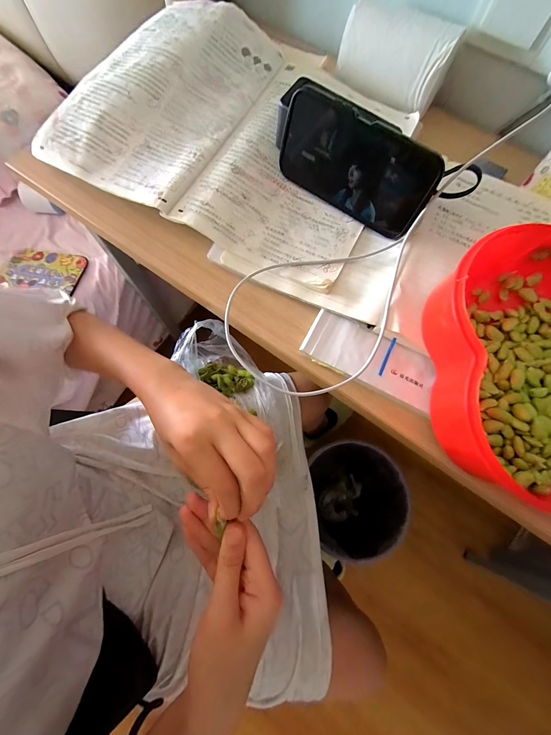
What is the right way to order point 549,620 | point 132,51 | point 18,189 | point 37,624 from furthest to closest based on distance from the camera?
1. point 549,620
2. point 18,189
3. point 132,51
4. point 37,624

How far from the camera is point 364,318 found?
0.288m

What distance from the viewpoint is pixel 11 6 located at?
633mm

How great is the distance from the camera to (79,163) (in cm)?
32.8

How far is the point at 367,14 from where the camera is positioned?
337mm

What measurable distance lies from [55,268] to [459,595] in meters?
1.408

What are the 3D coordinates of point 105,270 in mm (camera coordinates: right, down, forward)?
(-362, -206, 604)

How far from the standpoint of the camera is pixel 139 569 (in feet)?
1.241

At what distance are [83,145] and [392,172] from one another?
0.348 metres

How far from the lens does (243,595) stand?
205 millimetres

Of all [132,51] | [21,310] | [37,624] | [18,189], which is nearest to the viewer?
[37,624]

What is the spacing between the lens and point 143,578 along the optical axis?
38.2 centimetres

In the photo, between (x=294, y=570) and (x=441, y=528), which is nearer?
(x=294, y=570)

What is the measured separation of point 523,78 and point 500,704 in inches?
56.94

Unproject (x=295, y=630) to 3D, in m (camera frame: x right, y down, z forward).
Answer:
(0.028, 0.370, 0.401)

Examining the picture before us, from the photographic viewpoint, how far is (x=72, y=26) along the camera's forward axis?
561mm

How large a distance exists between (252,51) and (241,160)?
0.527 ft

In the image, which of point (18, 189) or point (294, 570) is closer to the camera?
point (294, 570)

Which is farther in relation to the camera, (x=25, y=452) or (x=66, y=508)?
(x=66, y=508)

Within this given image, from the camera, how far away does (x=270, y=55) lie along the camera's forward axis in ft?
1.217

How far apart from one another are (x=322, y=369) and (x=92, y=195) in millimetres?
333

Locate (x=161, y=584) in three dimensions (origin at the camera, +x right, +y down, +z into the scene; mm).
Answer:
(-162, 308, 403)

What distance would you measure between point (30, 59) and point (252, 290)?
35.65 inches
